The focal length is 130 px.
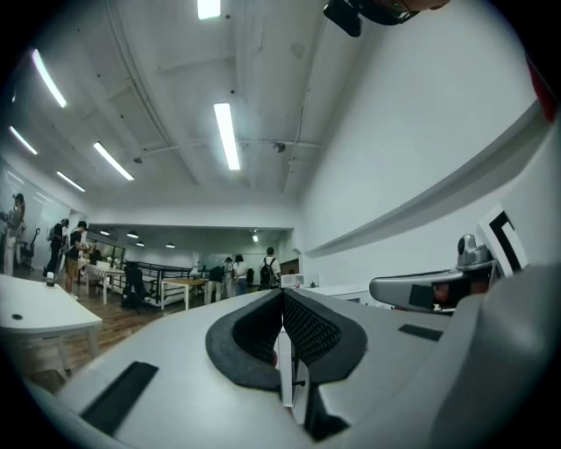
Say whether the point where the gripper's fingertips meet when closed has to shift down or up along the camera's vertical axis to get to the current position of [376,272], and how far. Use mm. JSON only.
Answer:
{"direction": "down", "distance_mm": 429}

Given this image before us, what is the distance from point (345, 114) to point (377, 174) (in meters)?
0.959

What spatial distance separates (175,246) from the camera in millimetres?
4527

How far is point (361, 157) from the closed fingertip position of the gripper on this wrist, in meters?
1.453

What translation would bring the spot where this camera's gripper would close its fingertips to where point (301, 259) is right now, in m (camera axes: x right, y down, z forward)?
(0.458, 0.799, 2.920)

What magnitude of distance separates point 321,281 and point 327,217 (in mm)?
1287

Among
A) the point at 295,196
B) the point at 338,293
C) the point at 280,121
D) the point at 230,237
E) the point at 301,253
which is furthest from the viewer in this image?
the point at 230,237

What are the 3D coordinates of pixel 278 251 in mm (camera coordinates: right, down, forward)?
(-158, 1173, 5397)

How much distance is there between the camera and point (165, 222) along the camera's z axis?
2.828 meters

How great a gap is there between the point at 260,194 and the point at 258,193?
7.4 cm

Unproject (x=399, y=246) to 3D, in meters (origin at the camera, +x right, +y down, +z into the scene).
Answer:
(0.952, 0.195, 0.863)

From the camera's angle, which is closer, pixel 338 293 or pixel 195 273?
pixel 338 293

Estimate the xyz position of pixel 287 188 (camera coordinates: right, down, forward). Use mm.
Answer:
(149, -875, 3340)

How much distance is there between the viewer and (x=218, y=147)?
2.250m

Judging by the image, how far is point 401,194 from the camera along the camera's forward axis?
0.724 m

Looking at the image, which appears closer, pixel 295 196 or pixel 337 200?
pixel 337 200

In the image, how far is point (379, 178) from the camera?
36.43 inches

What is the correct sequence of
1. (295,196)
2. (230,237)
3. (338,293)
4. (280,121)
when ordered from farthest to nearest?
1. (230,237)
2. (295,196)
3. (280,121)
4. (338,293)

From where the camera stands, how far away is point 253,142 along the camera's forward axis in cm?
189.3

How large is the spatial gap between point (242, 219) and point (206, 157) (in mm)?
1644

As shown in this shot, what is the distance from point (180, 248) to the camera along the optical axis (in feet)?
14.863

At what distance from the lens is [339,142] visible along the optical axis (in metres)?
1.476

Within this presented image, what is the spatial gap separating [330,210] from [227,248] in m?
4.296

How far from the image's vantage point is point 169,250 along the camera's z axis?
4.414 metres

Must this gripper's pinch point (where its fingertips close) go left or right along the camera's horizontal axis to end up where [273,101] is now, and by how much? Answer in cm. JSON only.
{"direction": "left", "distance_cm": 13.9}

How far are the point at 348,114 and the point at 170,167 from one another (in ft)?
12.721

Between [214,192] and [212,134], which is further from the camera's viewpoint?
[214,192]
